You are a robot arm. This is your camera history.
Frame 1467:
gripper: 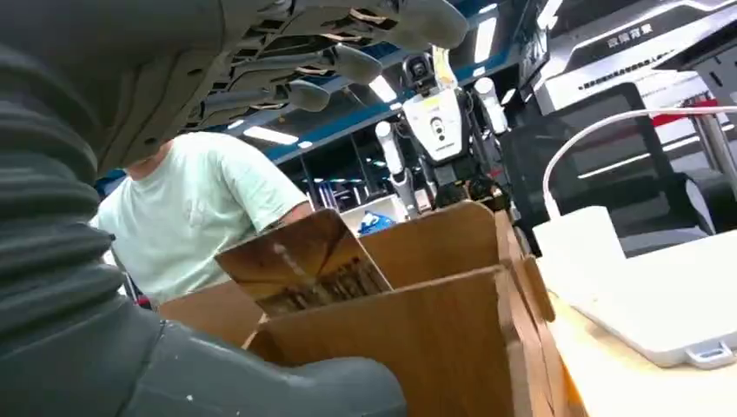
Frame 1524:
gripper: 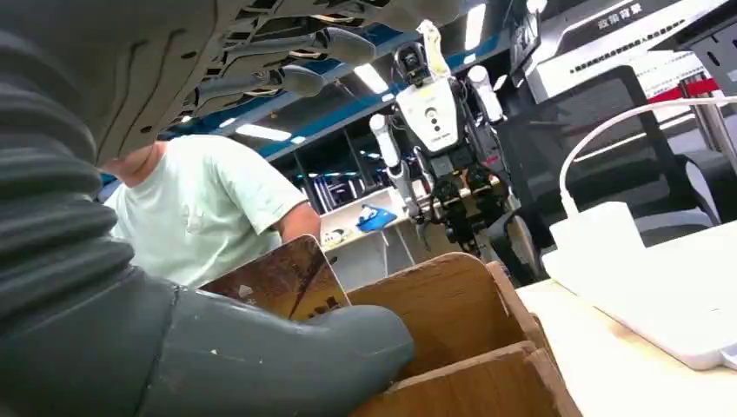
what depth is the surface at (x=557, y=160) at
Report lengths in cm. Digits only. 135.6
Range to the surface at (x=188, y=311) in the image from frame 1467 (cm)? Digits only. 19.3
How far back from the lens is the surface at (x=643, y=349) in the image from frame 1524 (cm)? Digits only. 23.7
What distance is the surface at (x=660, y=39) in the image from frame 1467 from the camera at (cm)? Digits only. 494.4
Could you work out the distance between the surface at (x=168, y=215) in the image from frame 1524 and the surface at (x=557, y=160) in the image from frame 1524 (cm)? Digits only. 125.9
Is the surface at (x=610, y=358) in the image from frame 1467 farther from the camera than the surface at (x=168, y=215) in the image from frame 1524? No.
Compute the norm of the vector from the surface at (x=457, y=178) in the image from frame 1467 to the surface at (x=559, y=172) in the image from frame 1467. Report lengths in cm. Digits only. 89.7
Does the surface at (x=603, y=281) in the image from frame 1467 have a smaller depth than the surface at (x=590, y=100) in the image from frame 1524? Yes.
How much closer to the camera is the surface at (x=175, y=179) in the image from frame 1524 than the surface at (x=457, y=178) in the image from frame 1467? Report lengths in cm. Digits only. 137.4
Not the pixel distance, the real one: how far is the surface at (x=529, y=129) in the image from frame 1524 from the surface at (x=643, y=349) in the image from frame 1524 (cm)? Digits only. 131.5
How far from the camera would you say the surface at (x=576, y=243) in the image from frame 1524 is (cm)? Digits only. 27.9
